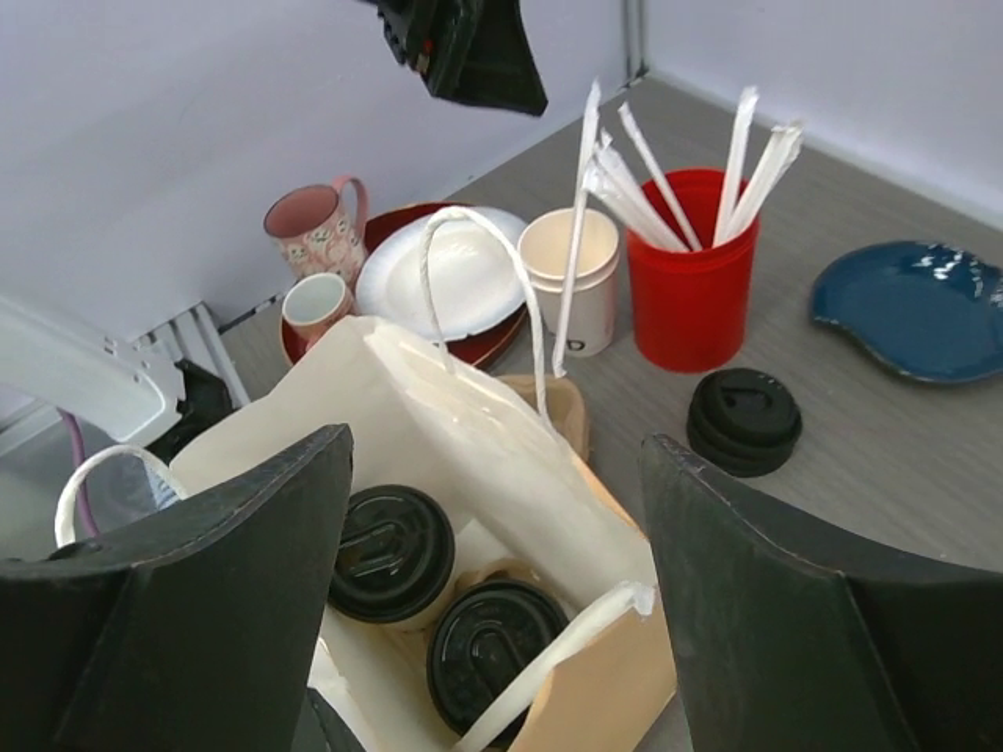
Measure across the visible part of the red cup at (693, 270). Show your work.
Real size ≈ 18.0 cm
Endpoints: (693, 169), (693, 372)
Apparent size = 372 - 169 = 203 px
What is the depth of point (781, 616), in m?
0.075
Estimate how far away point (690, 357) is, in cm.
56.3
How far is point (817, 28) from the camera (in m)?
0.687
